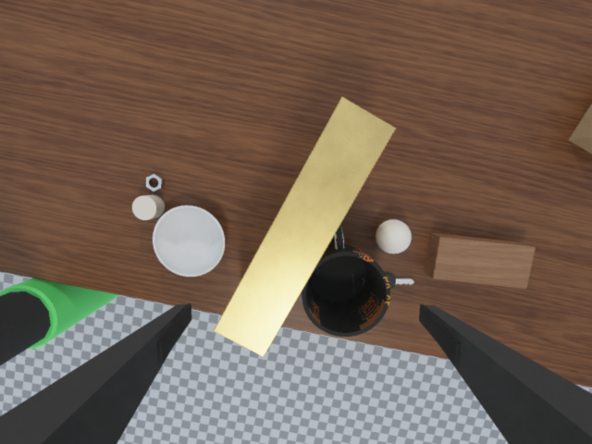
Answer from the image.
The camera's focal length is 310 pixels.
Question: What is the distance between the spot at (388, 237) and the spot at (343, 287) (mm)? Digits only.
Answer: 95

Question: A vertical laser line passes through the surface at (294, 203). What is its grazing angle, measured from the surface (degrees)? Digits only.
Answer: 90

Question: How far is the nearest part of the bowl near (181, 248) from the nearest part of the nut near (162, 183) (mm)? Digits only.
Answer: 35

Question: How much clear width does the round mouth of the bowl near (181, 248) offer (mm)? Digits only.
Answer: 85

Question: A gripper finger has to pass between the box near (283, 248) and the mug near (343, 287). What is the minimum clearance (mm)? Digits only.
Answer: 7

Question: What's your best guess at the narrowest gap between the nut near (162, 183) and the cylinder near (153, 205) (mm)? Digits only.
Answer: 6

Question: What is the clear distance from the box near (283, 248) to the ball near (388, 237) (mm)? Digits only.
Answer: 67

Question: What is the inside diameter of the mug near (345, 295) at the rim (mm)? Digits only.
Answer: 88

